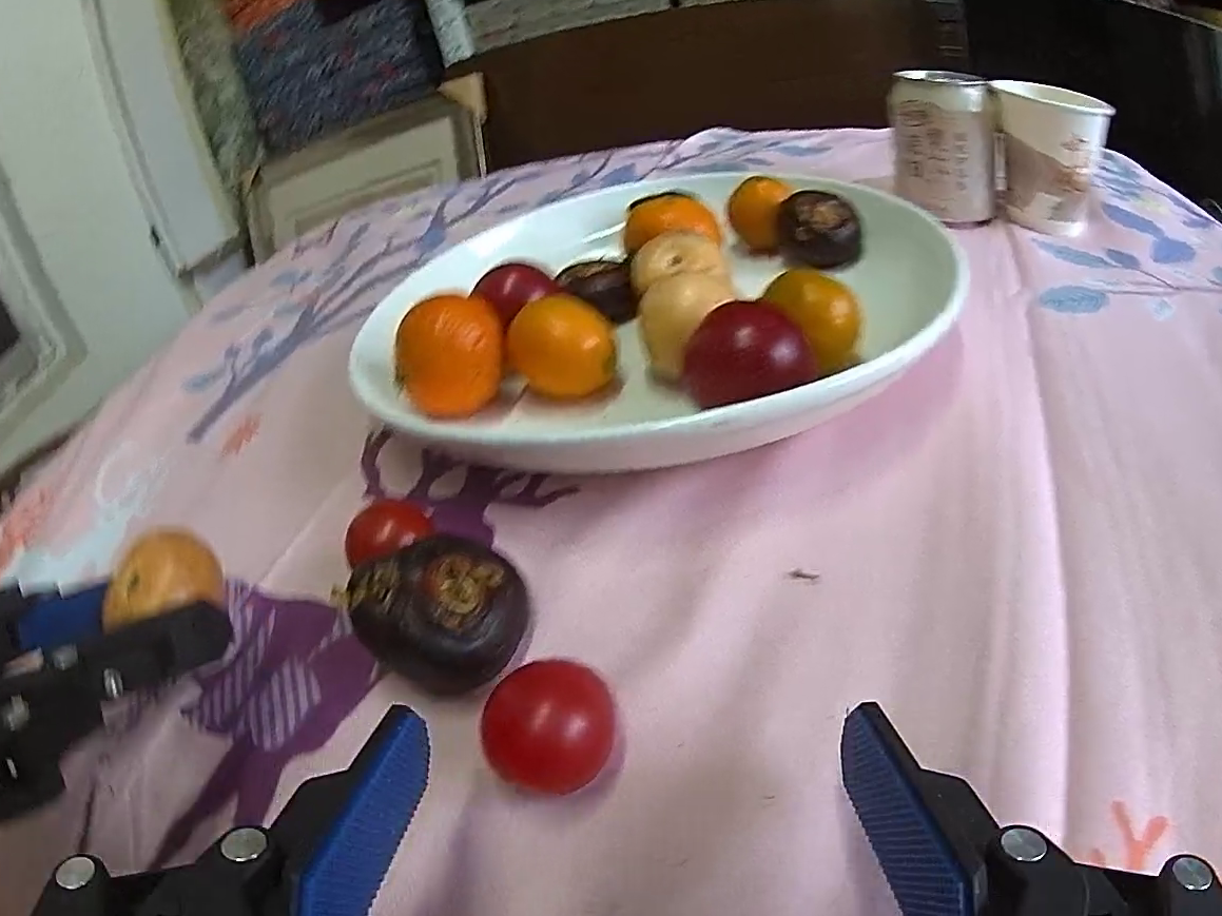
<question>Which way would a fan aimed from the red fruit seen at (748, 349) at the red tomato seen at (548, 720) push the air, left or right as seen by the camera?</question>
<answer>left</answer>
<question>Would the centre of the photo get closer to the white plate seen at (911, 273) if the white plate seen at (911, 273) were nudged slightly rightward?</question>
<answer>no</answer>
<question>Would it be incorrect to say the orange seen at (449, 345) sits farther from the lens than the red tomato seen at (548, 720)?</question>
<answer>no</answer>
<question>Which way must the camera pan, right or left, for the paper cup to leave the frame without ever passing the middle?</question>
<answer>left</answer>
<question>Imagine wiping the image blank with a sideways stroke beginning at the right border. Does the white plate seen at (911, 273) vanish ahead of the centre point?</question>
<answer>yes</answer>
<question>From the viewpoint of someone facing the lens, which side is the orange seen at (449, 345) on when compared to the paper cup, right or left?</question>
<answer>right</answer>
